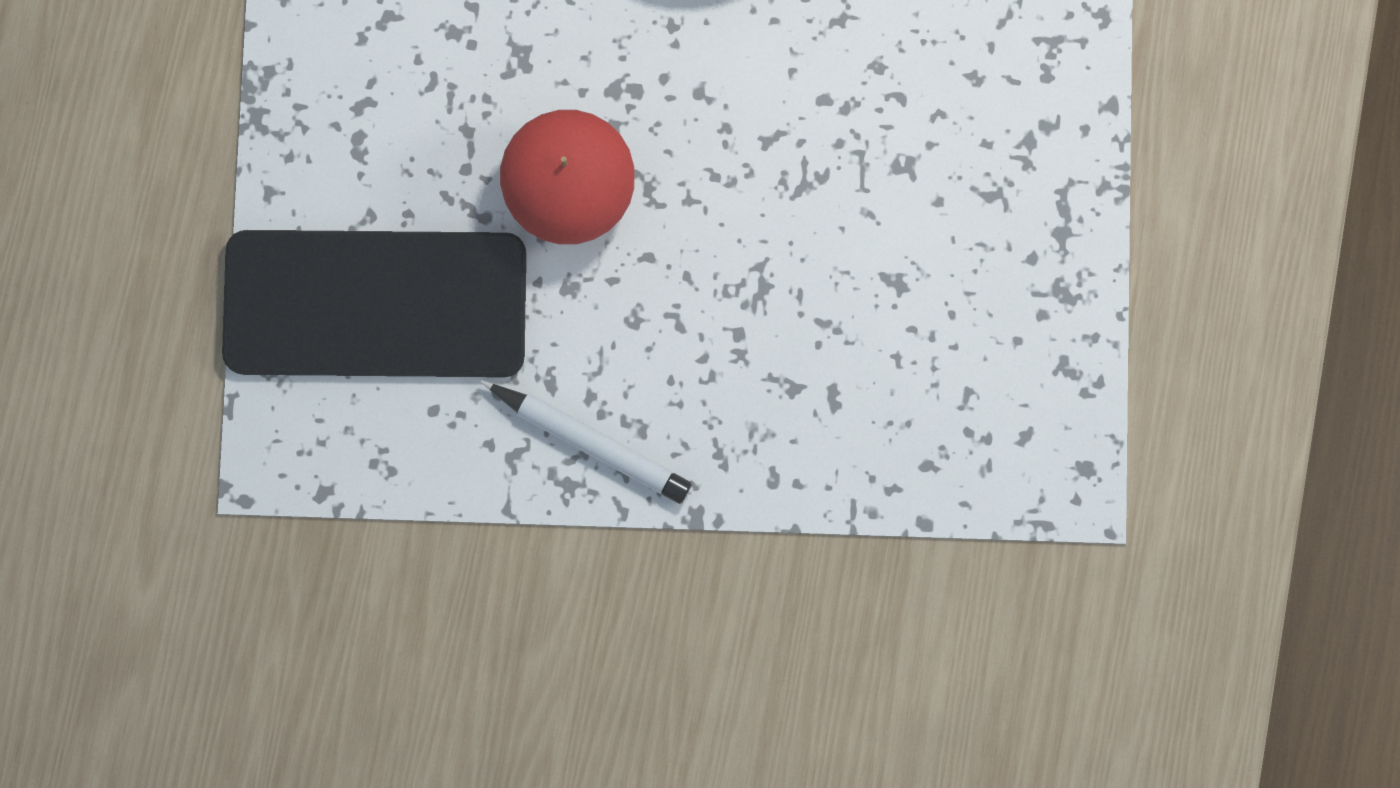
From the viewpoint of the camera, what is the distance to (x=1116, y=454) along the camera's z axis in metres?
1.254

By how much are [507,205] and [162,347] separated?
0.611 ft

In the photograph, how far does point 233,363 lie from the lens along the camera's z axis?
4.095 ft

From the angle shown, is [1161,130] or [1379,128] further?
[1379,128]

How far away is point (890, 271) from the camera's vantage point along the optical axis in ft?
4.148

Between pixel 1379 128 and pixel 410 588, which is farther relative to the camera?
pixel 1379 128

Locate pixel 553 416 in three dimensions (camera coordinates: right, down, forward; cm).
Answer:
(-7.1, 1.1, 124.2)

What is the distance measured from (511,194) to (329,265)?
0.335ft

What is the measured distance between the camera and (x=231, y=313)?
1.251 meters

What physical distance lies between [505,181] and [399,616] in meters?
0.216

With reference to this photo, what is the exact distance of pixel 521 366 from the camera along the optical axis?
49.35 inches

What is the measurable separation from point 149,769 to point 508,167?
336mm

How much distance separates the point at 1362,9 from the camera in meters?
1.285

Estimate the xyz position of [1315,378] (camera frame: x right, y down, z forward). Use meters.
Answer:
(0.302, -0.008, 1.261)

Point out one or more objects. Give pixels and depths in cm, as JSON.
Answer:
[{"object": "phone", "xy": [374, 303], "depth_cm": 125.2}]

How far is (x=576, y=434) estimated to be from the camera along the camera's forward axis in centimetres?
124.1

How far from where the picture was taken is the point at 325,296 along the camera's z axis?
4.110 feet
